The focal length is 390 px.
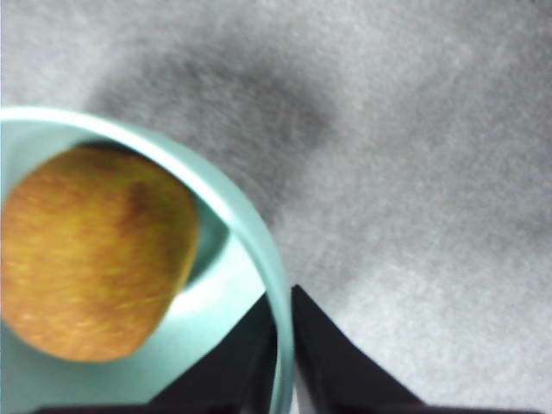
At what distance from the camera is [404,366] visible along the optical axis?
0.150 metres

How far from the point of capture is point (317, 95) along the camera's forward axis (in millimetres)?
129

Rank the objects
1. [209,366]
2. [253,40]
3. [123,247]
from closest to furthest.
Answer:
[209,366] → [123,247] → [253,40]

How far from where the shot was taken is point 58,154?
0.113 meters

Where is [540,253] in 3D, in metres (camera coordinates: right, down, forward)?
(0.086, 0.016, 0.130)

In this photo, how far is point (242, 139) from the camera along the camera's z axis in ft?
0.449

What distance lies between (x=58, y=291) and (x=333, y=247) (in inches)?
3.44

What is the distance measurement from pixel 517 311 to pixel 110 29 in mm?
172

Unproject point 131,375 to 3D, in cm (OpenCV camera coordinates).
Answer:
(-5.5, 6.1, 14.1)

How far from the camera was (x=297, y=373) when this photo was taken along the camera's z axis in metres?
0.108

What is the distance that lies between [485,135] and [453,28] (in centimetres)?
3.4

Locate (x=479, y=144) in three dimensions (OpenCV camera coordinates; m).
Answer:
(0.063, -0.019, 0.124)

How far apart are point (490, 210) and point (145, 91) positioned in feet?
0.409

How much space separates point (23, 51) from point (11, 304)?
0.092m

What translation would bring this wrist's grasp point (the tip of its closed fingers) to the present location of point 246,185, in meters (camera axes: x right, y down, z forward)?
(-0.014, -0.037, 0.018)

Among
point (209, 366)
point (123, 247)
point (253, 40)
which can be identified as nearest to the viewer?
point (209, 366)

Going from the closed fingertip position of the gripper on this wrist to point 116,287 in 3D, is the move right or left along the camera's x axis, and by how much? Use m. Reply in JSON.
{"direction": "left", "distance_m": 0.046}

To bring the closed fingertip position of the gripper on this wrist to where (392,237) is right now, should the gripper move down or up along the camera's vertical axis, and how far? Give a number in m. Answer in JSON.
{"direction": "up", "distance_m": 0.018}

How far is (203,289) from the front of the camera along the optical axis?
5.84 inches

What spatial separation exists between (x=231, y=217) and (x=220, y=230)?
0.059 meters

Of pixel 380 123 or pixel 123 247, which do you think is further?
pixel 380 123

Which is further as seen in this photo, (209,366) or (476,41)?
(476,41)

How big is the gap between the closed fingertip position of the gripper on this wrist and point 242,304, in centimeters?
2.4

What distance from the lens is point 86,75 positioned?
0.140m

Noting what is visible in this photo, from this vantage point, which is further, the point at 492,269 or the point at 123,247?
the point at 492,269

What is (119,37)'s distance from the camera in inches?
5.29

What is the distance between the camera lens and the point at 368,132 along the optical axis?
0.423 ft
